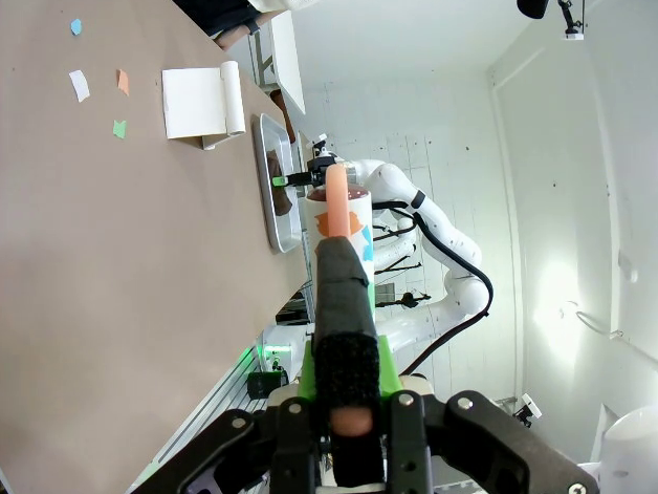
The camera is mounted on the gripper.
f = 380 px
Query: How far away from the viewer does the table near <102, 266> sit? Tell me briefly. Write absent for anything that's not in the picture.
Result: The table near <102, 266> sits 12.4 inches from the camera.
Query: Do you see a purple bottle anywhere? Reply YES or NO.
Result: NO
